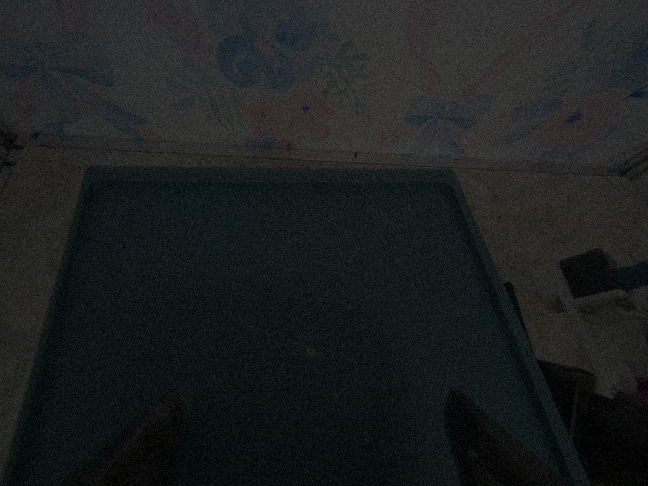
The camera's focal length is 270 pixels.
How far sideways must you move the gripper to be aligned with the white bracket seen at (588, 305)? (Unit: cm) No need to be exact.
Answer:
right 19 cm
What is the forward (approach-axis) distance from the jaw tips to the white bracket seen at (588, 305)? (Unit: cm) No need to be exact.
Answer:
9 cm
